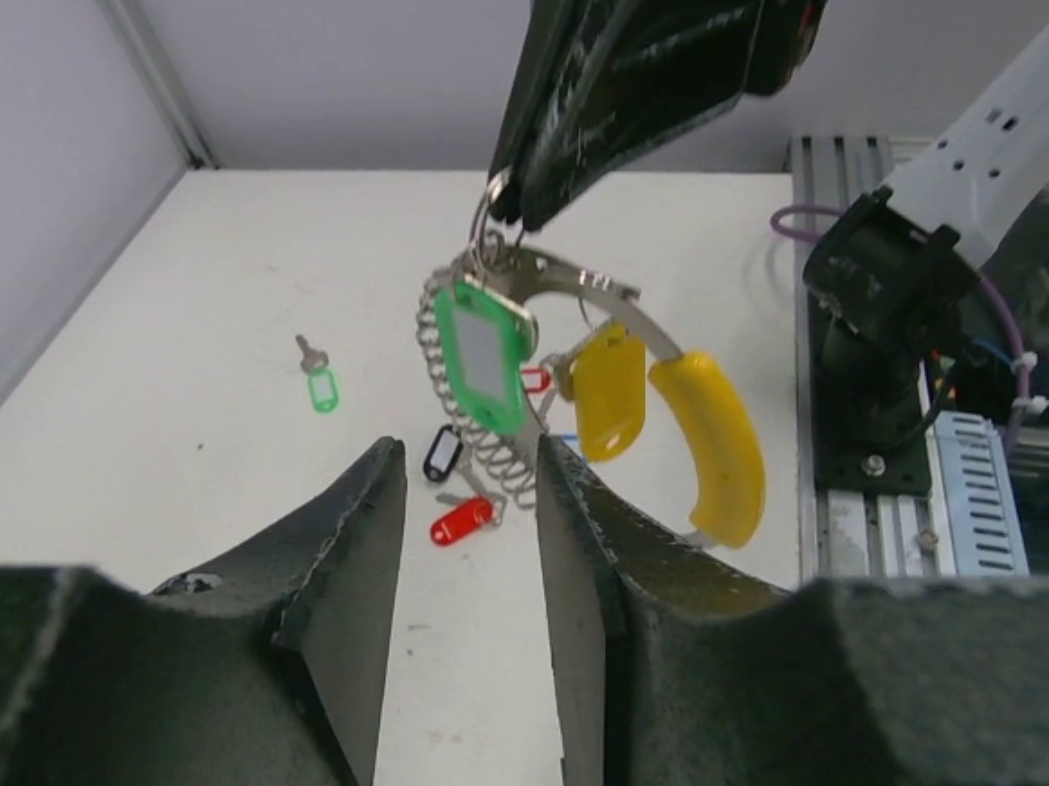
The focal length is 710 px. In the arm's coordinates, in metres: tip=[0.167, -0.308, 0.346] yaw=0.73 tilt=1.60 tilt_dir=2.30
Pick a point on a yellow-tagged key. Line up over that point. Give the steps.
Yellow-tagged key: pixel (606, 395)
Where the gripper would land: (581, 782)
Error right in the picture ≈ 0.030 m
Error up in the picture ≈ 0.027 m
Picture right, in the arm's axes = (cos(yaw), sin(yaw)) = (cos(0.73), sin(0.73)) = (0.745, 0.667)
Picture up, in the arm's axes = (-sin(yaw), cos(yaw)) = (-0.667, 0.745)
Move = error right × picture right + error up × picture up = 0.030 × (0.745, 0.667) + 0.027 × (-0.667, 0.745) = (0.004, 0.040) m
Goal = tip + move = (0.167, -0.308) + (0.004, 0.040) = (0.171, -0.268) m
Length of the move = √(0.004² + 0.040²) = 0.040 m
Lined up to begin with (within 0.02 m)? 0.040 ≥ 0.02, so no
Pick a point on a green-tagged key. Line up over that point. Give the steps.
Green-tagged key: pixel (487, 356)
Where the gripper would land: (581, 782)
Error right in the picture ≈ 0.004 m
Error up in the picture ≈ 0.025 m
Picture right, in the arm's axes = (cos(yaw), sin(yaw)) = (cos(0.73), sin(0.73)) = (0.745, 0.667)
Picture up, in the arm's axes = (-sin(yaw), cos(yaw)) = (-0.667, 0.745)
Move = error right × picture right + error up × picture up = 0.004 × (0.745, 0.667) + 0.025 × (-0.667, 0.745) = (-0.014, 0.021) m
Goal = tip + move = (0.167, -0.308) + (-0.014, 0.021) = (0.153, -0.287) m
Length of the move = √((-0.014)² + 0.021²) = 0.025 m
Lined up to begin with (within 0.02 m)? 0.025 ≥ 0.02, so no
